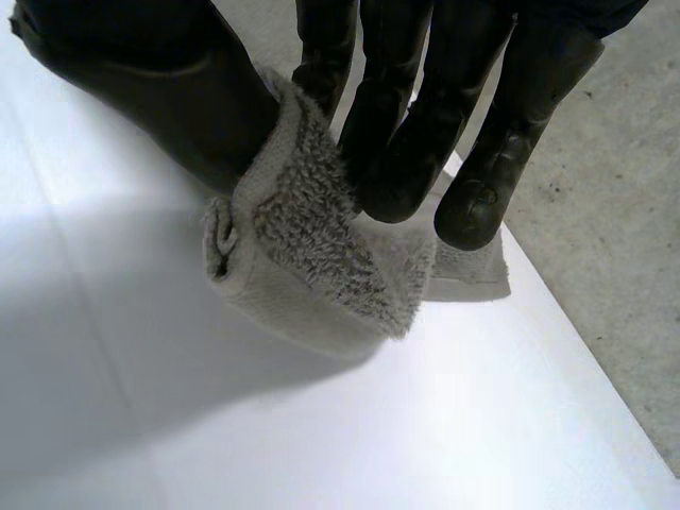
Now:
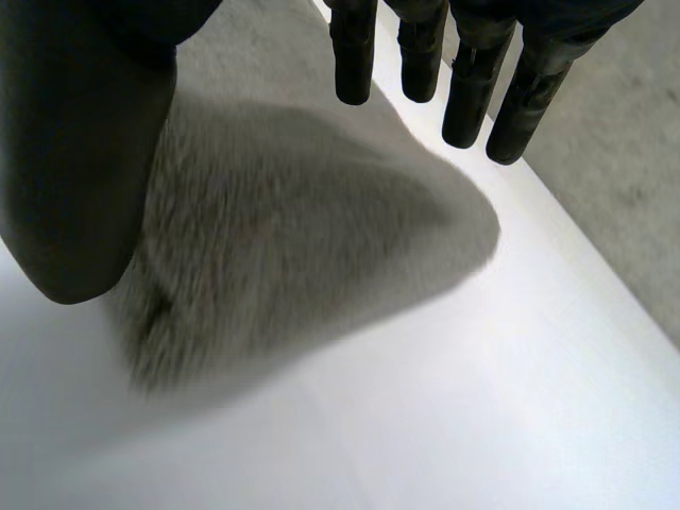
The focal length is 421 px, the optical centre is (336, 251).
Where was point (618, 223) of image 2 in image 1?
[538, 217]
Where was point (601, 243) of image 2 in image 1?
[522, 236]
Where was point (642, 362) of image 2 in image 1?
[543, 347]
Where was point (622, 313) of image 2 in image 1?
[531, 301]
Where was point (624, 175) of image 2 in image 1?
[545, 170]
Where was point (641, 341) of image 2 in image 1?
[546, 329]
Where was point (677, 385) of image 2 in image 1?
[575, 371]
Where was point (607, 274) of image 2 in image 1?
[523, 265]
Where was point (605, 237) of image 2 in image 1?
[525, 230]
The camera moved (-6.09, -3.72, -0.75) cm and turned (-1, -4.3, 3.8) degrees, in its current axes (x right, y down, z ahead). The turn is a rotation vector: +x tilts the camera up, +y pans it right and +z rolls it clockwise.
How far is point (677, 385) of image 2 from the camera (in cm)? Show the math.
Same point in image 1: (575, 371)
Lens distortion: small
With the camera's turn undone = (575, 371) rotated by (1, 4.3, -3.8) degrees = (625, 351)
Shift in x = 625 − 677 = -52 px
Pixels from centre = 625 − 336 = 289 px
Depth = (focal length × move right − pixels from centre × move ahead) / shift = (421 × (-6.09) − 289 × (-0.75)) / (-52) = (-2563.89 − (-216.75)) / (-52) = -2347.14 / (-52) = 45.1 cm
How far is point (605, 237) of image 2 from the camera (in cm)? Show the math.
Same point in image 1: (525, 230)
Lens distortion: small
With the camera's turn undone = (525, 230) rotated by (1, 4.3, -3.8) degrees = (562, 208)
Shift in x = 562 − 605 = -43 px
Pixels from centre = 562 − 336 = 226 px
Depth = (focal length × move right − pixels from centre × move ahead) / shift = (421 × (-6.09) − 226 × (-0.75)) / (-43) = (-2563.89 − (-169.5)) / (-43) = -2394.39 / (-43) = 55.7 cm
